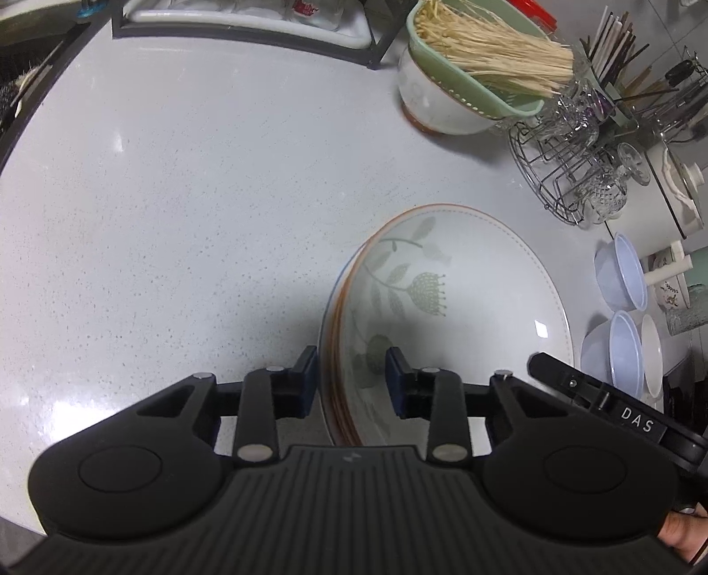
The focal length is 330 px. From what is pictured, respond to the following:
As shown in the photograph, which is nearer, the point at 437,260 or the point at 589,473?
the point at 589,473

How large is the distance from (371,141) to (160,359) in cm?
23.0

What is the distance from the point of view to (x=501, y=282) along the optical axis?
0.696ft

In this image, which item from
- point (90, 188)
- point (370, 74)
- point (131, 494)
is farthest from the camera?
point (370, 74)

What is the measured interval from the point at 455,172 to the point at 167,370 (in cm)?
28.9

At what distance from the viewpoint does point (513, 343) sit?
210 mm

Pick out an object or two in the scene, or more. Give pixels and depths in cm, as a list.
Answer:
- speckled white counter [177, 220]: 18.0 cm

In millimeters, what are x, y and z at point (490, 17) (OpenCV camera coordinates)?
(122, -233, 207)

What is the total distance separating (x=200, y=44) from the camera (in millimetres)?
234

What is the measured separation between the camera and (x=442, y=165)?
295 mm

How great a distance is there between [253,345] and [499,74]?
0.912 ft

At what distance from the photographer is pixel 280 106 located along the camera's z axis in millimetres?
242

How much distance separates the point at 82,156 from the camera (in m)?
0.162

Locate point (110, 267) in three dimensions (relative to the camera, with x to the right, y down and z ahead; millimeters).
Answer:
(-140, -7, 154)

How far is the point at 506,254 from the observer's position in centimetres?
20.8

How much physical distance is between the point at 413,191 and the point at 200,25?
0.876 feet

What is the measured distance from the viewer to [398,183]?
0.262m
